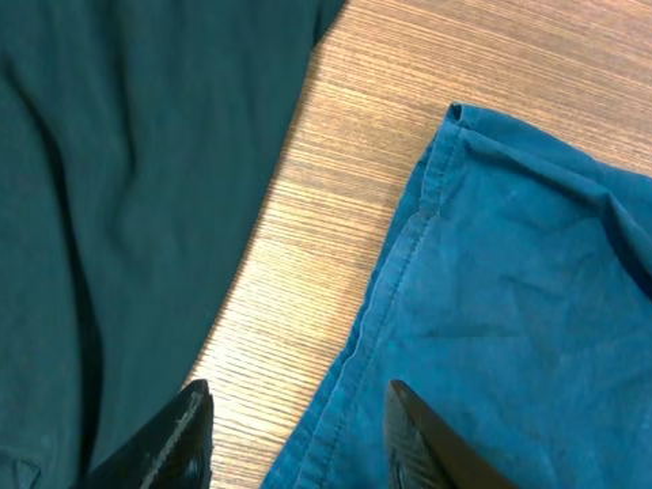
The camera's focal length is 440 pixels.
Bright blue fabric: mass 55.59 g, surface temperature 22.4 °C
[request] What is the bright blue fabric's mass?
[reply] The bright blue fabric's mass is 55.59 g.
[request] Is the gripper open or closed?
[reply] Open
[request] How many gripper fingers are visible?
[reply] Two
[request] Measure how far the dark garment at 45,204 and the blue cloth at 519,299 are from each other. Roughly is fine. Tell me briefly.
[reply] ~26 centimetres
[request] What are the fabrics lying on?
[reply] A wood-grain surface
